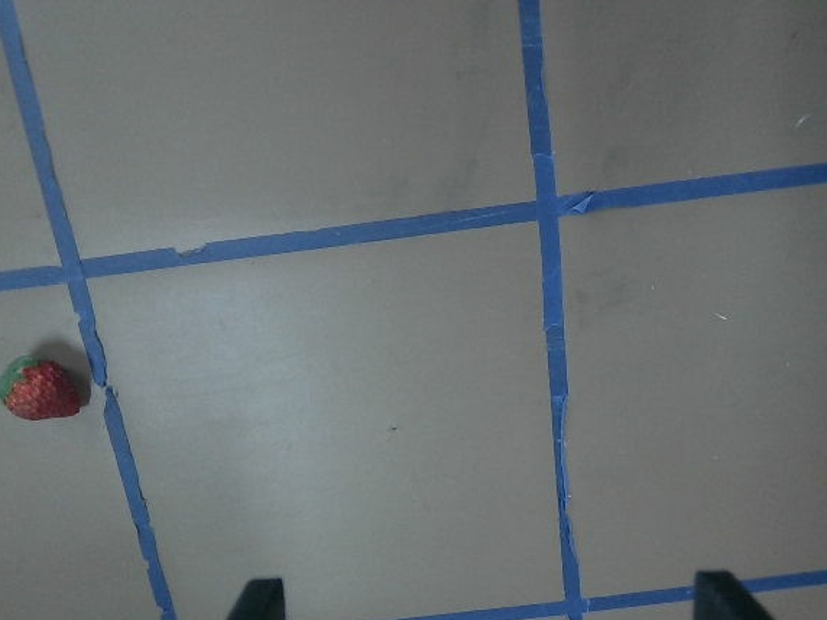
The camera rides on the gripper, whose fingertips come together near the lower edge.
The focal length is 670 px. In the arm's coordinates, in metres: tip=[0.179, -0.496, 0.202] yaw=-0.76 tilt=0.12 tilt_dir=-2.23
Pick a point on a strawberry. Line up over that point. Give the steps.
Strawberry: at (35, 386)
Spot straight below the gripper: (455, 373)
Gap right in the image: about -0.208 m
Gap up in the image: about 0.007 m
Image right, in the arm's axes = (cos(yaw), sin(yaw)) = (cos(-0.76), sin(-0.76)) = (0.725, -0.689)
Image up, in the arm's axes = (-sin(yaw), cos(yaw)) = (0.689, 0.725)
Move = gap right * image right + gap up * image up = -0.208 * (0.725, -0.689) + 0.007 * (0.689, 0.725) = (-0.146, 0.148) m
Goal = tip + move = (0.179, -0.496) + (-0.146, 0.148) = (0.033, -0.348) m
Length of the move = sqrt((-0.146)^2 + 0.148^2) = 0.208 m
Already lined up (within 0.02 m)? 0.208 >= 0.02, so no
